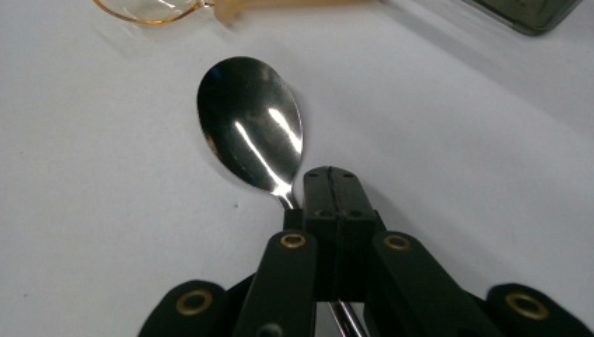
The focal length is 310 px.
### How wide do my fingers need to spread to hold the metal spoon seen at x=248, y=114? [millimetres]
31

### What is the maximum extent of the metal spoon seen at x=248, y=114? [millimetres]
46

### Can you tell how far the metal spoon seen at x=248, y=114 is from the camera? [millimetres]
98

